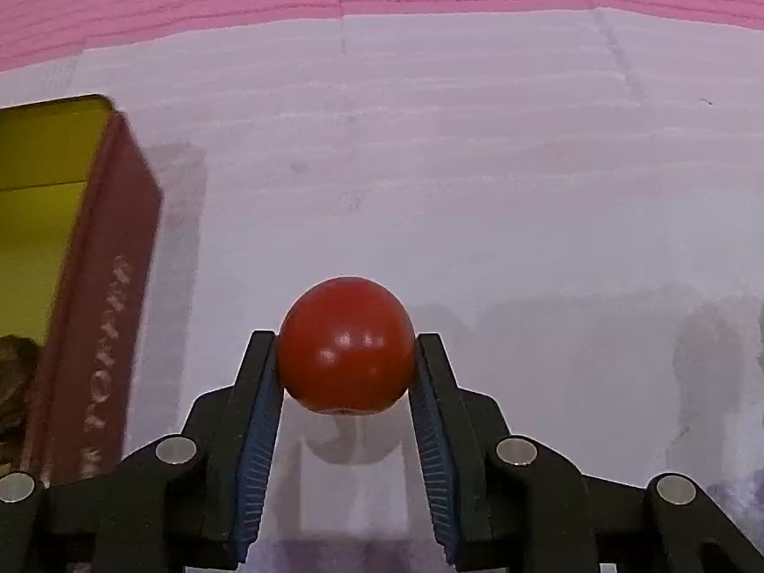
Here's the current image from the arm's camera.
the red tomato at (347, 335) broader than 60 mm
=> nope
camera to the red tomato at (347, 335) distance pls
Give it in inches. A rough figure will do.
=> 4 in
